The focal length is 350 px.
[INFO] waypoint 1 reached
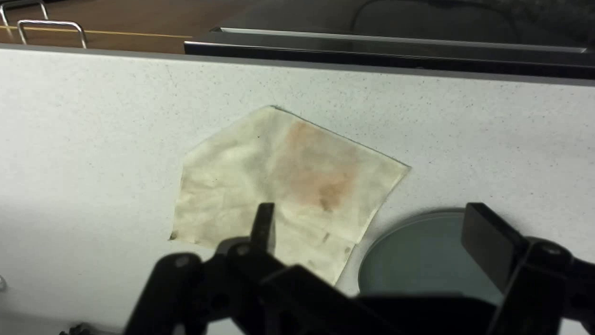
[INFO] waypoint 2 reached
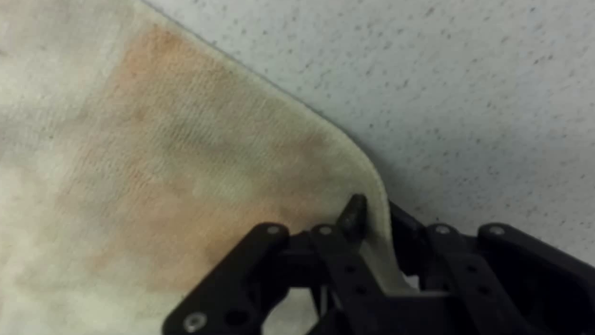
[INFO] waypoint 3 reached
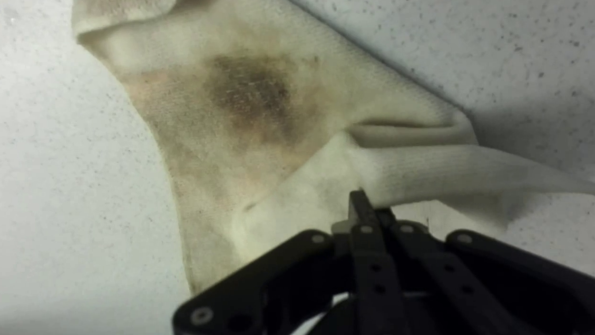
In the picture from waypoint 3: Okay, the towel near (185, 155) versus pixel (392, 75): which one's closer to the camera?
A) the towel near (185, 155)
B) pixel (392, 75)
B)
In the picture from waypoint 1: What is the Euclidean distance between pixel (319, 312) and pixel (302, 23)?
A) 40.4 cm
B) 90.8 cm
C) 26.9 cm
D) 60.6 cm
D)
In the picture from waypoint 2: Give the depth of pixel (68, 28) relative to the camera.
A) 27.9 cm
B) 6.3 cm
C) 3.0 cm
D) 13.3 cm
D)
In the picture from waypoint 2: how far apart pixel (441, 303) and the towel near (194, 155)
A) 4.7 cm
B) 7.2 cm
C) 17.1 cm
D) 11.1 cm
D)
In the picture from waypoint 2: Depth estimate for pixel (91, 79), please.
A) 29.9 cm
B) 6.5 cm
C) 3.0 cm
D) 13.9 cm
D)
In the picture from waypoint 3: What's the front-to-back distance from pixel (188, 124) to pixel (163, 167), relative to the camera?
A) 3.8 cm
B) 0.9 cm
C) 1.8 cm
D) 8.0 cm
A)
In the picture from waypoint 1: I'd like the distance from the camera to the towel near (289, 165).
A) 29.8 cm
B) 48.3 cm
B)
